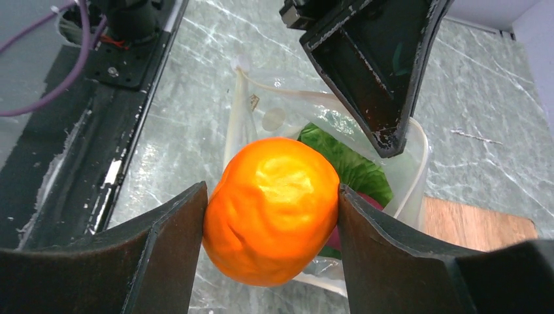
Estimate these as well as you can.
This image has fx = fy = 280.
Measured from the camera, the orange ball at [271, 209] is 12.0 cm away.
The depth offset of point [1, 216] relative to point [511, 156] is -19.3 cm.
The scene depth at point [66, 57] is 38.4 cm.
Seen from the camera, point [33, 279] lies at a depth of 4.8 cm.
